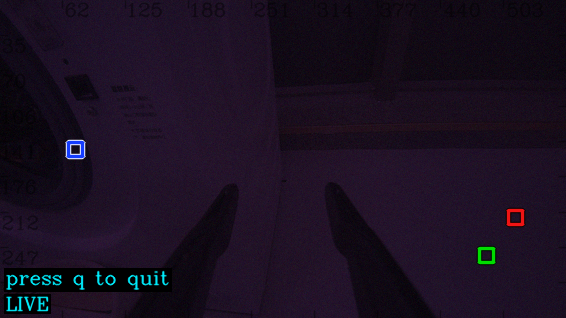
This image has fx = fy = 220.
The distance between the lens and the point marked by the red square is 0.59m.
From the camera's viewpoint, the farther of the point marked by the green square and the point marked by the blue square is the point marked by the green square.
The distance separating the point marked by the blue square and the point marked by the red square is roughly 0.98m.
